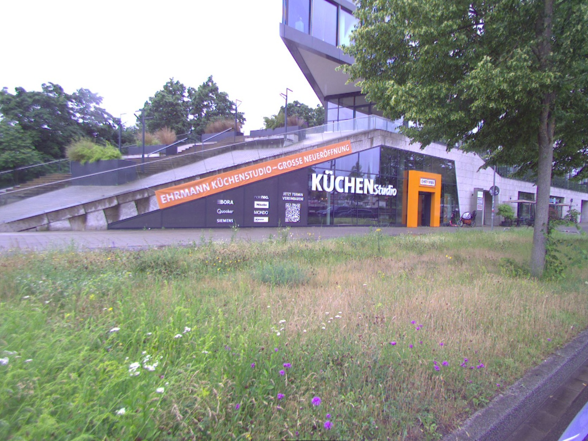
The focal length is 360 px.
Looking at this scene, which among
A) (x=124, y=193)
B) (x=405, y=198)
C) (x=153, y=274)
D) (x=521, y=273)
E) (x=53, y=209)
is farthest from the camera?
(x=405, y=198)

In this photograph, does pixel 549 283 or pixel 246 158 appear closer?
pixel 549 283

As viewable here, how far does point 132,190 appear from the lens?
51.7 ft

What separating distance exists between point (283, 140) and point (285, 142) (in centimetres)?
19

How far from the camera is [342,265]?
6.79 meters

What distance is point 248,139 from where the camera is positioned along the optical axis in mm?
25005

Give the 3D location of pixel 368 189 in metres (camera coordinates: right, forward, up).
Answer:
(4.88, 23.66, 1.94)

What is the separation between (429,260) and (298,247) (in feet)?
10.8

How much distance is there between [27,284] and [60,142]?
3833cm

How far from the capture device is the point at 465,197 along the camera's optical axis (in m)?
31.6

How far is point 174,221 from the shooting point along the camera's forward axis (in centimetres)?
1667

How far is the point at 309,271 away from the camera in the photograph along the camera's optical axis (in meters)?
6.62

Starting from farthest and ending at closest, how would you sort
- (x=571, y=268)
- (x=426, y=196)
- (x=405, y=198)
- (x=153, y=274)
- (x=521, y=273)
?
(x=426, y=196) > (x=405, y=198) > (x=571, y=268) > (x=521, y=273) > (x=153, y=274)

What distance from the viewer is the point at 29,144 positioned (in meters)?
35.8

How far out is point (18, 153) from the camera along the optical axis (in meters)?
33.1

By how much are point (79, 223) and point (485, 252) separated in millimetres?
14591

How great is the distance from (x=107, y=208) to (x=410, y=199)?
19.4 metres

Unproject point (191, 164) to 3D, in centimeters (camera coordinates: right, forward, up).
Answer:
(-571, 2059, 300)

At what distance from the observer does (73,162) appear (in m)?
19.5

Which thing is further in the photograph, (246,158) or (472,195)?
(472,195)

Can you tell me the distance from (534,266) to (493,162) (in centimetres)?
351

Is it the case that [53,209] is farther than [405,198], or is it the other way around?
[405,198]

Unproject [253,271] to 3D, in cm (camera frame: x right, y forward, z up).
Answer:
(-67, 609, -81)
